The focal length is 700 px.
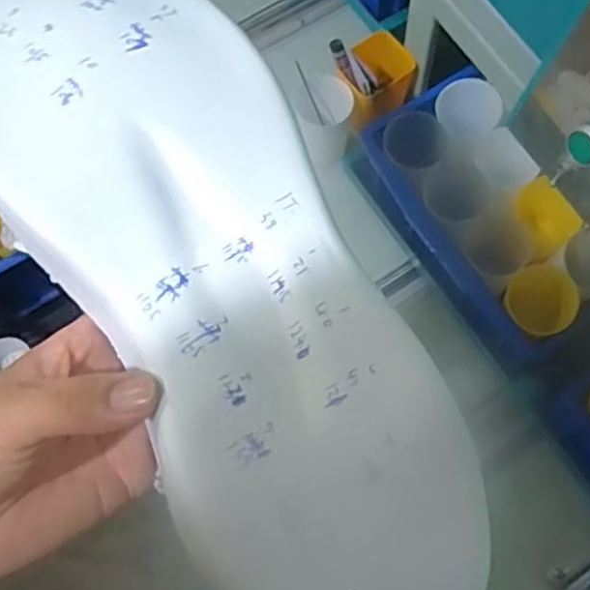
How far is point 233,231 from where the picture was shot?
270 millimetres

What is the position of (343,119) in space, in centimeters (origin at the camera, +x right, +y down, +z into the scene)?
(5.2, -18.5, 73.3)

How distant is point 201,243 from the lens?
0.880 feet

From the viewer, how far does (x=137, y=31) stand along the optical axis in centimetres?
28.0

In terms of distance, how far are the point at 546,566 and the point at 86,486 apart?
1.799 feet

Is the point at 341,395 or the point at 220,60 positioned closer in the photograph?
the point at 341,395

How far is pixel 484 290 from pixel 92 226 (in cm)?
45.7

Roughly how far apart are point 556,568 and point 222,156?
0.59 meters

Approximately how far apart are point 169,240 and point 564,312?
0.44m

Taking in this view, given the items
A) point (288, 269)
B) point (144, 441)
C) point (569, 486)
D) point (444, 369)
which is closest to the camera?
point (288, 269)

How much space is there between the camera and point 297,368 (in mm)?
248

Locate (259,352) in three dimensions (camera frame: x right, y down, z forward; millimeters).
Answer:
(-12, 20, 250)

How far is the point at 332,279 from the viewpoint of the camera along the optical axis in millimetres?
258

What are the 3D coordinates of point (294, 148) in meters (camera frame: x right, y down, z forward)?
(0.000, -0.058, 0.275)

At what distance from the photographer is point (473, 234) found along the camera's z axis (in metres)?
0.62

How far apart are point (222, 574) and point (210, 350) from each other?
72mm

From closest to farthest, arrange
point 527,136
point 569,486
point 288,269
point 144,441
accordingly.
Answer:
point 288,269 → point 144,441 → point 527,136 → point 569,486

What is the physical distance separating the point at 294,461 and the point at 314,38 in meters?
0.74

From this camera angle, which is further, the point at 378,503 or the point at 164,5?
the point at 164,5

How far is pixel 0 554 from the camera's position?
0.27 metres

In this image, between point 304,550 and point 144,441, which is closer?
point 304,550

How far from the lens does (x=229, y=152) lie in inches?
10.79

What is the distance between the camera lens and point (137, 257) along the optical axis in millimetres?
263
